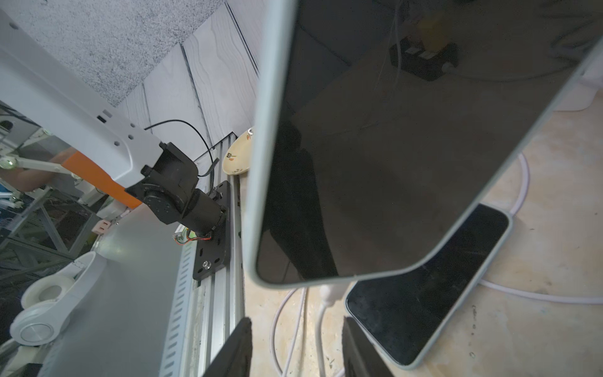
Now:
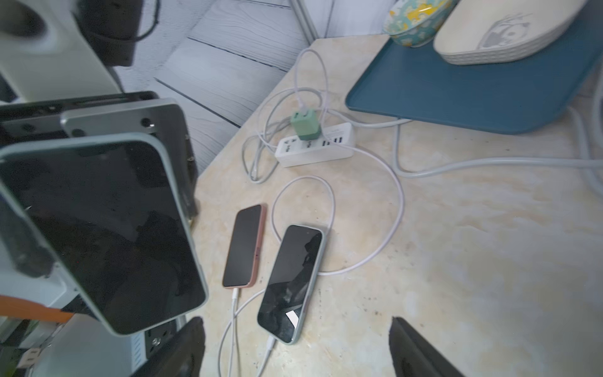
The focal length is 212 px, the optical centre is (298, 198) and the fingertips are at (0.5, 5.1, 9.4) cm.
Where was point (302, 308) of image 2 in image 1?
[439, 328]
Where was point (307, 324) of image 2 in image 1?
[440, 352]
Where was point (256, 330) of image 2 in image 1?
[337, 313]
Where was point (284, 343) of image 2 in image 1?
[393, 362]
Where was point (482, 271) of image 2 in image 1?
out of view
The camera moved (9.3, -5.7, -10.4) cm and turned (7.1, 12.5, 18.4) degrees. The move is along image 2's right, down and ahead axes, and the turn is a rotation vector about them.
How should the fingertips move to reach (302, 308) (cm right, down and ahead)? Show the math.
Same point in image 1: (439, 328)
Lens distortion: small
Corrected for the turn = (439, 328) rotated by (-7.1, -12.5, -18.4) degrees = (421, 304)
Disparity in x = 421 - 302 = 119 px
Pixels from centre = 421 - 298 = 123 px
Depth = (focal length * move right - pixels from centre * move ahead) / disparity = (212 * 9.3 - 123 * (-10.4)) / 119 = (1971.6 - (-1279.2)) / 119 = 3250.8 / 119 = 27.3 cm
Right of the camera: about 0.5 cm
Down from the camera: about 13.3 cm
Offset = (right, down, depth) - fingertips = (0.5, 13.3, 27.3) - (0.5, 5.1, 9.4) = (0.0, 8.2, 17.9) cm
Is that point where the fingertips would close? no
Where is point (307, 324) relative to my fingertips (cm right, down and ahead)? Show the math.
Same point in image 1: (440, 352)
Lens distortion: small
Corrected for the turn = (440, 352) rotated by (-7.1, -12.5, -18.4) degrees = (431, 326)
Disparity in x = 431 - 307 = 124 px
Pixels from centre = 431 - 298 = 133 px
Depth = (focal length * move right - pixels from centre * move ahead) / disparity = (212 * 9.3 - 133 * (-10.4)) / 124 = (1971.6 - (-1383.2)) / 124 = 3354.8 / 124 = 27.1 cm
Right of the camera: about 1.2 cm
Down from the camera: about 15.1 cm
Offset = (right, down, depth) - fingertips = (1.2, 15.1, 27.1) - (0.5, 5.1, 9.4) = (0.7, 10.0, 17.7) cm
Is that point where the fingertips would close? no
